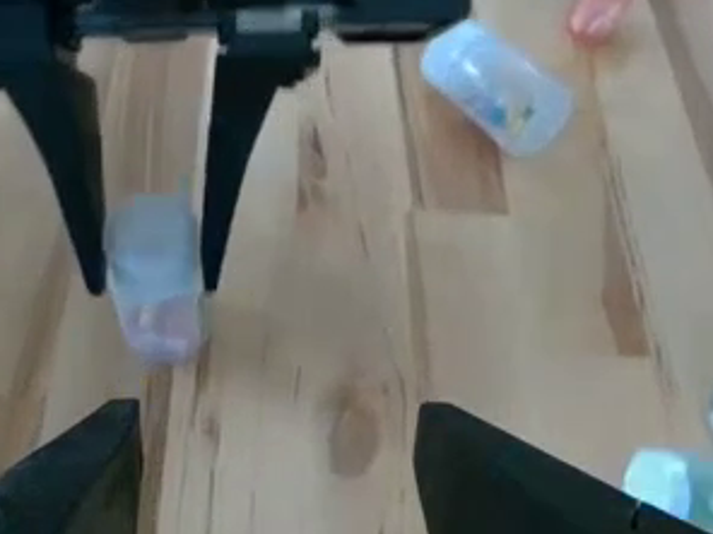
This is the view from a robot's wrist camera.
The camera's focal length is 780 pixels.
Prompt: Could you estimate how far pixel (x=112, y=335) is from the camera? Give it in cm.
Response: around 28.1 cm

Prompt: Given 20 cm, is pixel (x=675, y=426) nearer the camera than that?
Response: no

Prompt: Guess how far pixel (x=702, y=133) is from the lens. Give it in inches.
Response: around 14.8 in

